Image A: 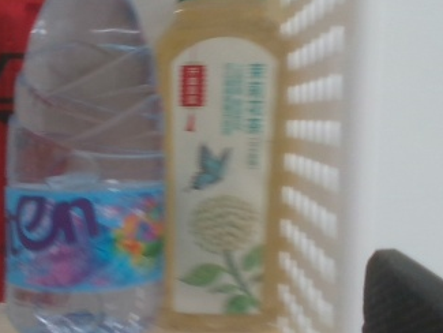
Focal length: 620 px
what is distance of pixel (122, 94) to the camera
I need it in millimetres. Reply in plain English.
Depth: 233 millimeters.
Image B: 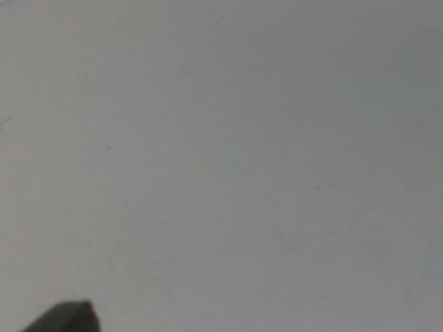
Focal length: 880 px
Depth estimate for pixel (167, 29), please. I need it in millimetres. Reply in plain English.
Around 631 millimeters.
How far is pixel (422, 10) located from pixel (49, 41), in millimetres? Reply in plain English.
It's about 265 millimeters.
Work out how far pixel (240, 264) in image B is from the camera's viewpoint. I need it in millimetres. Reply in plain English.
482 millimeters from the camera.
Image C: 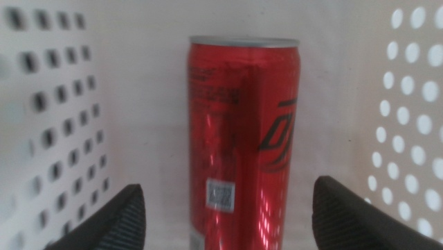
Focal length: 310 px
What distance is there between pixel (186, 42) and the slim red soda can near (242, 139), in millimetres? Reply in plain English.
My estimate is 76 millimeters.
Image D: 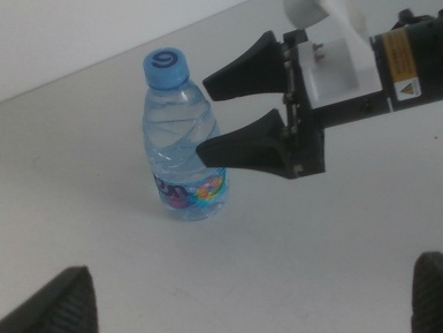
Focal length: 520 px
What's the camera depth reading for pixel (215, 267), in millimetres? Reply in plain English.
I'd estimate 454 millimeters.
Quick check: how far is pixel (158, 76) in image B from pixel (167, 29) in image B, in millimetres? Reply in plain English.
Roughly 49 millimeters in a straight line.
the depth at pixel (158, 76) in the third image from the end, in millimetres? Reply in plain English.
It's roughly 599 millimeters from the lens.
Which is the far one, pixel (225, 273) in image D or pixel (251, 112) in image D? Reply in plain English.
Probably pixel (251, 112) in image D.
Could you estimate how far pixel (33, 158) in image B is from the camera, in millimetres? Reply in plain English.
571 millimeters, roughly.
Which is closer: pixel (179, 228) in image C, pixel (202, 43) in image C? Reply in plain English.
Closer: pixel (202, 43) in image C
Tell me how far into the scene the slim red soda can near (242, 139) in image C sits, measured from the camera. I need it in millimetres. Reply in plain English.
Estimated at 156 millimeters.
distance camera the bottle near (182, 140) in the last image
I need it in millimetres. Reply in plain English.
420 millimeters or so.
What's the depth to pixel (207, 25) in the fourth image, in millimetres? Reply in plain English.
About 729 millimeters.
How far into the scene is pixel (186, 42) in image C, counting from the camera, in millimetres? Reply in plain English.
193 millimeters, roughly.
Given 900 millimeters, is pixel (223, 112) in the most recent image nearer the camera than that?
Yes.
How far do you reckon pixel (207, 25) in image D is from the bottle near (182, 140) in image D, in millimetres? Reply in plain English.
My estimate is 356 millimeters.
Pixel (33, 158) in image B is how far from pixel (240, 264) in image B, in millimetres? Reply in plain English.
Looks like 164 millimeters.
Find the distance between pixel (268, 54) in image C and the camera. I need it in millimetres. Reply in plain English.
Close to 152 millimeters.
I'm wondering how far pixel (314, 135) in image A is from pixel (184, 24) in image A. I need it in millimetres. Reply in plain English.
Just about 69 millimeters.
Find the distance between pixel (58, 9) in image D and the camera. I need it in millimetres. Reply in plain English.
The depth is 619 millimeters.
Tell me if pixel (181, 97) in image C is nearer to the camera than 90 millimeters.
No.
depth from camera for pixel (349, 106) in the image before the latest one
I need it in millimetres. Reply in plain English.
201 millimeters.
